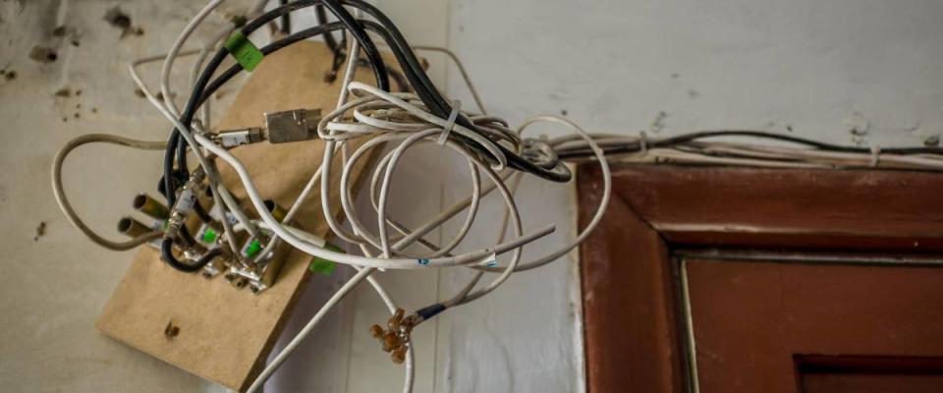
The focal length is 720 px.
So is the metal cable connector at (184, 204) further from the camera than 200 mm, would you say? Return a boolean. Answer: true
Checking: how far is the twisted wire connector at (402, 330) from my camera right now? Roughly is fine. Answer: 462 mm
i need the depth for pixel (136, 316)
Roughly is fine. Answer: 511 mm
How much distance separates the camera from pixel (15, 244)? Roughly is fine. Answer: 555 mm
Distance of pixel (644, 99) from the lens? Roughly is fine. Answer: 646 mm
